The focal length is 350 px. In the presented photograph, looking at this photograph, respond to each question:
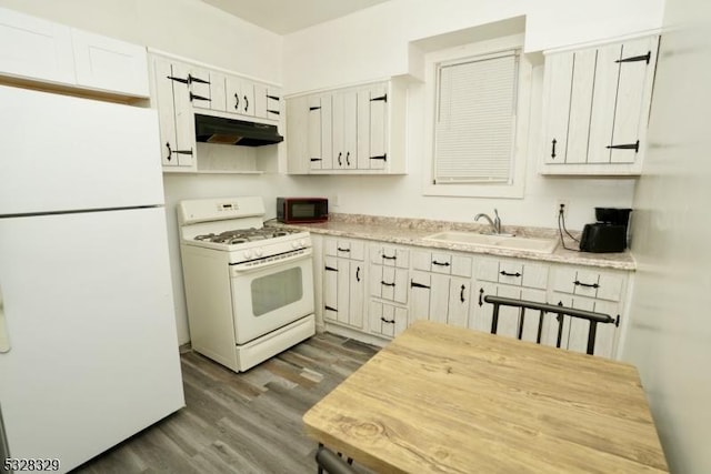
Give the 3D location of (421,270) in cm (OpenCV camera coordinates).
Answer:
(48, 24, 257)

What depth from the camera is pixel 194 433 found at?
1.95m

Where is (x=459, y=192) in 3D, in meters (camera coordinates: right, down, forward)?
(0.87, -0.37, 2.93)

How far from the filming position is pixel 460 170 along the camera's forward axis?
2930 mm

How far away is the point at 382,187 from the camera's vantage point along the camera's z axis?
3.34 meters

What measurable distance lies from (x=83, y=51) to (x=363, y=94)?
1.88 m

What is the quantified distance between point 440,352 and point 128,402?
166 centimetres

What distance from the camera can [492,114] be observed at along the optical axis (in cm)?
274

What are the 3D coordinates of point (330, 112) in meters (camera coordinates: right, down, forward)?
(-0.22, -1.11, 3.14)

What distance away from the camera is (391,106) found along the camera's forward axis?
2.87m

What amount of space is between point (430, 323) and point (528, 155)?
182cm

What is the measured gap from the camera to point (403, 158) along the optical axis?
3133mm

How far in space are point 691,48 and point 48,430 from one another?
294 centimetres

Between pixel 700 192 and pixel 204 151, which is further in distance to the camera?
pixel 204 151

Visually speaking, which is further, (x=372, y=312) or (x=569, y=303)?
(x=372, y=312)

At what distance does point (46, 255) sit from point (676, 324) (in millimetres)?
2292

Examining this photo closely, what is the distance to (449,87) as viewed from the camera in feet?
9.54

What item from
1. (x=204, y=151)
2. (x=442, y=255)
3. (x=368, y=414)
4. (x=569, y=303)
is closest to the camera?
(x=368, y=414)

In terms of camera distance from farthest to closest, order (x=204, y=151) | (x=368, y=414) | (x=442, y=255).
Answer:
1. (x=204, y=151)
2. (x=442, y=255)
3. (x=368, y=414)

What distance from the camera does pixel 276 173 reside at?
353 centimetres

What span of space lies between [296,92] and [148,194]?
198cm

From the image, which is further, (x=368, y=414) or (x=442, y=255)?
(x=442, y=255)

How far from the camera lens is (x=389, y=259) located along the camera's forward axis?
8.90 ft
